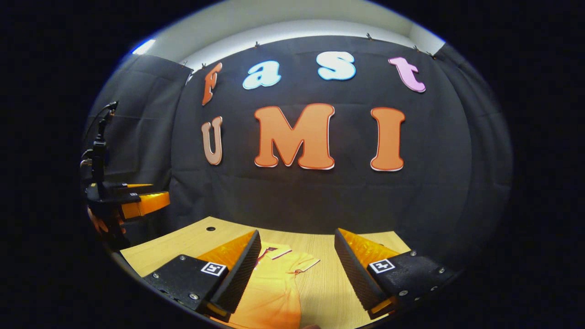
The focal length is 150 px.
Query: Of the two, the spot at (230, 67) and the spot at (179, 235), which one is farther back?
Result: The spot at (230, 67)
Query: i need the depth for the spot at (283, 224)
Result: Around 27.4in
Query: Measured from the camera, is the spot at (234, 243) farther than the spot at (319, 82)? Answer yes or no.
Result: No
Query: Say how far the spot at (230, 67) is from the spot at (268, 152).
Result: Around 27.2in
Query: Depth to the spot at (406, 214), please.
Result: Around 21.5in
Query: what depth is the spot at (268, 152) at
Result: Around 25.3in
